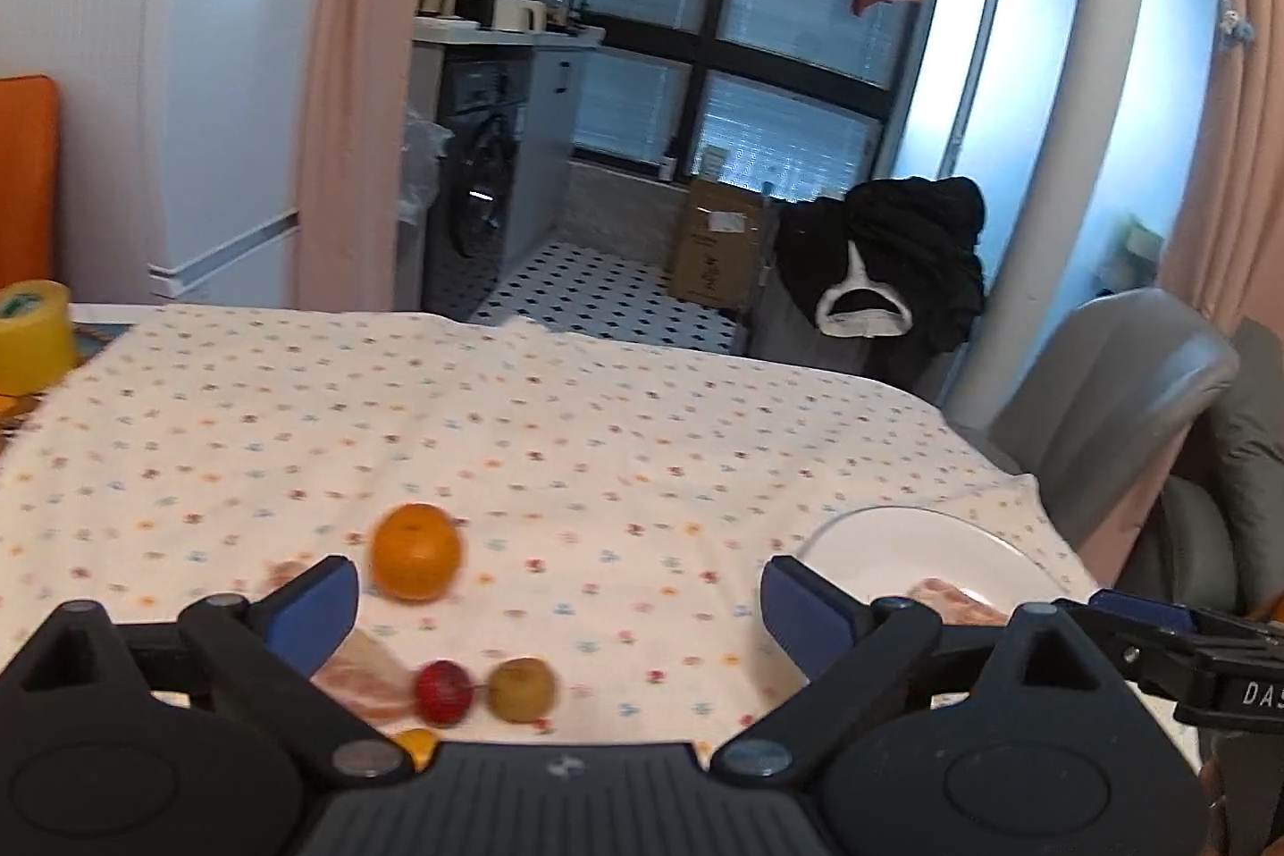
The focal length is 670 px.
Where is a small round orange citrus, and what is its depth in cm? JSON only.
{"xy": [417, 549], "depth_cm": 27.2}
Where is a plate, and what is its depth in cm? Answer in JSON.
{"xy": [874, 552], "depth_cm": 32.5}
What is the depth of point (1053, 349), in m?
1.032
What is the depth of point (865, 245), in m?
1.120
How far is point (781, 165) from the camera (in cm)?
259.6
